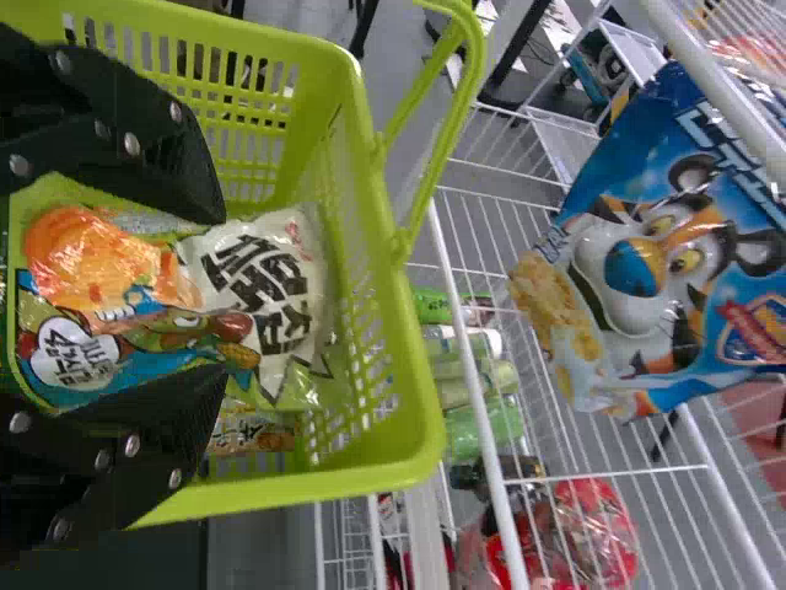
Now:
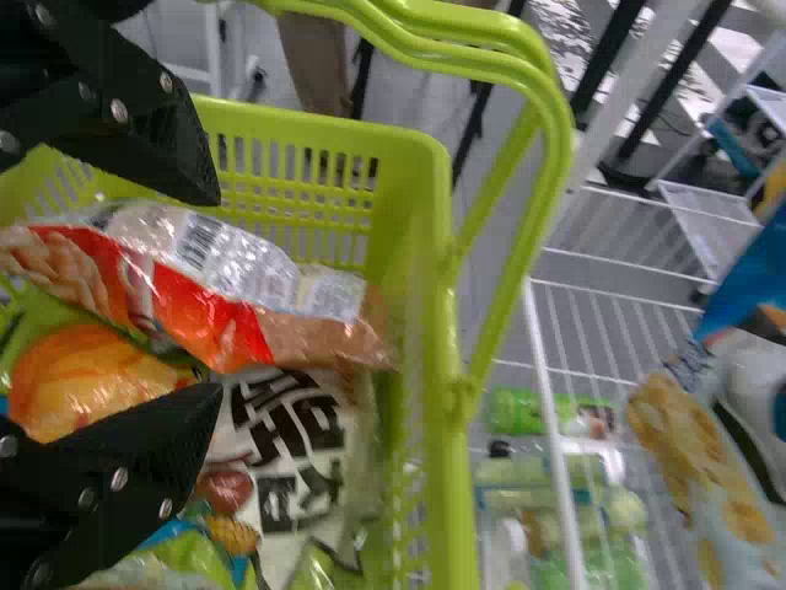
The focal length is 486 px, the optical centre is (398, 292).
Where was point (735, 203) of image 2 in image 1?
[588, 129]
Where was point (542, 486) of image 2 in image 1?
[441, 361]
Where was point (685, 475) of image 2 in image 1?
[549, 323]
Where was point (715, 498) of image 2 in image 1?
[568, 335]
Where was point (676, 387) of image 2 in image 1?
[543, 261]
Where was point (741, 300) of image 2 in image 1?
[588, 192]
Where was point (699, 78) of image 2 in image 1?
[561, 7]
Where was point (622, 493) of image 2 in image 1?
[500, 362]
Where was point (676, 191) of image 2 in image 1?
[540, 116]
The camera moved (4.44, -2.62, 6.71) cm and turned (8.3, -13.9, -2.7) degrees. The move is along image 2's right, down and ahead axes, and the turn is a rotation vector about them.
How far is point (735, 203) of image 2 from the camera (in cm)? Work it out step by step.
In image 1: (588, 129)
Lens distortion: small
Corrected for the turn = (588, 129) rotated by (-8.3, 13.9, 2.7) degrees = (737, 200)
Parallax in y = 200 - 203 = -3 px, too small to triangulate
Depth: about 191.5 cm
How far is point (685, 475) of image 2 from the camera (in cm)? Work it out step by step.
In image 1: (549, 323)
Lens distortion: small
Corrected for the turn = (549, 323) rotated by (-8.3, 13.9, 2.7) degrees = (694, 414)
Parallax in y = 414 - 475 = -61 px
Pixels from centre = 414 - 292 = 122 px
Depth = (focal length * move down - pixels from centre * move ahead) / parallax = (486 * (-2.62) - 122 * 6.71) / (-61) = (-1273.32 - 818.62) / (-61) = -2091.94 / (-61) = 34.3 cm
